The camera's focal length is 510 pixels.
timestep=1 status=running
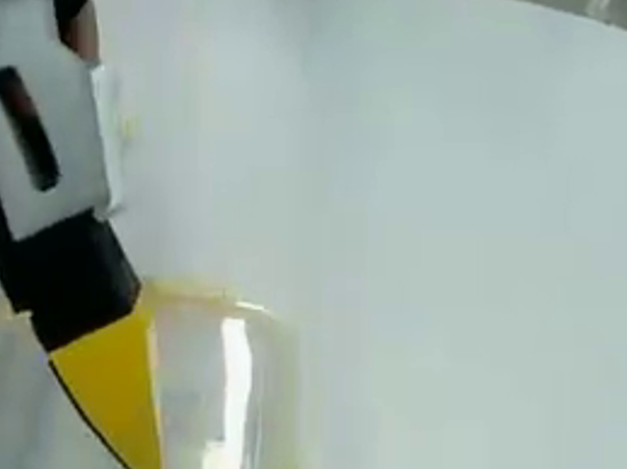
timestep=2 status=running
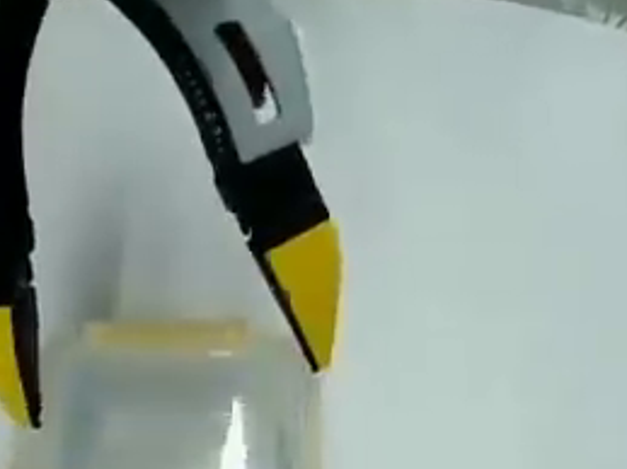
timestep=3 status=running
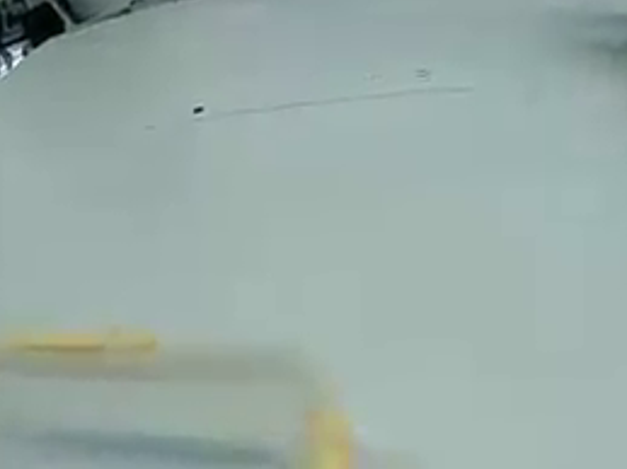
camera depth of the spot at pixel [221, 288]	27.2 cm
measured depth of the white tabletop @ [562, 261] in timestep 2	32.7 cm
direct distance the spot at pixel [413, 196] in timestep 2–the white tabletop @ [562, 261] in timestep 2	11.8 cm
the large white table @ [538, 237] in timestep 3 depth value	26.5 cm
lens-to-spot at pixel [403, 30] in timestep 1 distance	45.2 cm
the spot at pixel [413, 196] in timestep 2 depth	34.1 cm
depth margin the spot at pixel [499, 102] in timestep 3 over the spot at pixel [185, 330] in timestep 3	13.8 cm
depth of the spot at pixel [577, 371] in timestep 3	19.9 cm
